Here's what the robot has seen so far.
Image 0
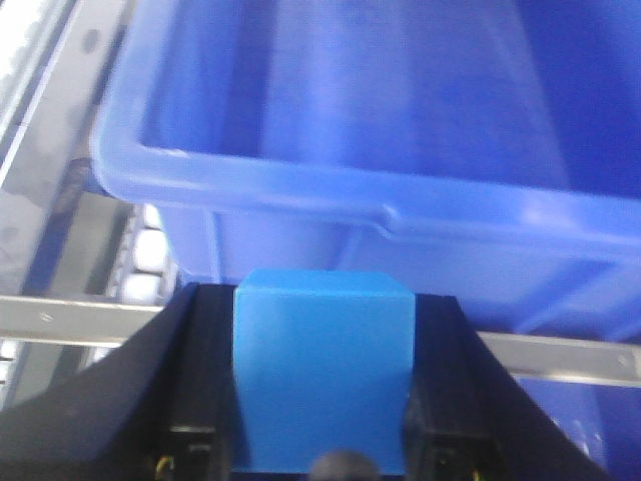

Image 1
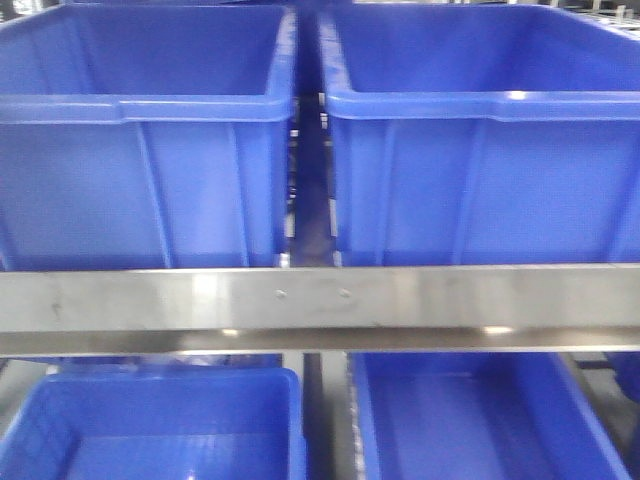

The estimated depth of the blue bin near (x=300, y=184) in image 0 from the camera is 20.4 centimeters.
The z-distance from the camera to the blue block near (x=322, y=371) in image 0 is 9.7 centimeters.
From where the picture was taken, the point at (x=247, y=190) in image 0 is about 20.0 centimeters away.
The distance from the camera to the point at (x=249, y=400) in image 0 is 9.7 centimeters.
